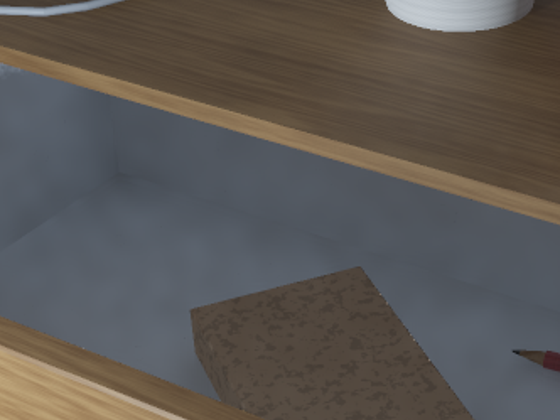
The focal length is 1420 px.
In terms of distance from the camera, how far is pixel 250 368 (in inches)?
22.47

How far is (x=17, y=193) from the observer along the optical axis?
702 millimetres

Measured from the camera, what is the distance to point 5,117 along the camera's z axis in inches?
26.88

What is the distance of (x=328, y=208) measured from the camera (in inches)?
26.97

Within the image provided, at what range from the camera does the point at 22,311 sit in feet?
2.161

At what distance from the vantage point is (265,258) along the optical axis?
683 mm

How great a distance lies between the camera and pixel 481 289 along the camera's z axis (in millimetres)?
649

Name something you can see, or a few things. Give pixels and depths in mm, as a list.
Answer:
- box (338, 375): 563 mm
